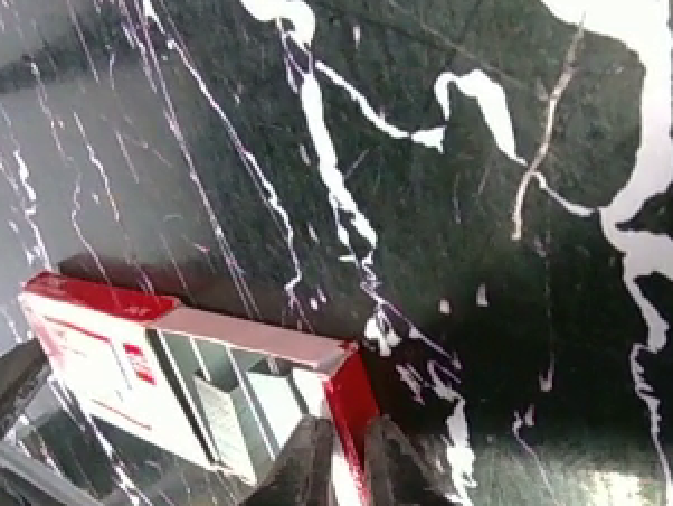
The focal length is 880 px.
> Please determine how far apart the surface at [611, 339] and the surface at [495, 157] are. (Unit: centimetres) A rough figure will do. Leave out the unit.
3
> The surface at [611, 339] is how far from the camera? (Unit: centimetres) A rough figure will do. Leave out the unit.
11
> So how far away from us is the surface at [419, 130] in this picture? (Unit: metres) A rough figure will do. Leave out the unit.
0.11
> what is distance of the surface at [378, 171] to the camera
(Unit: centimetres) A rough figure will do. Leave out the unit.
12
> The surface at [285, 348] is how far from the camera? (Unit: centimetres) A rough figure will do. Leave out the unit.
15
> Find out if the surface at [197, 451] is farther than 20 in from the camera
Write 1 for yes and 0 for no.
0
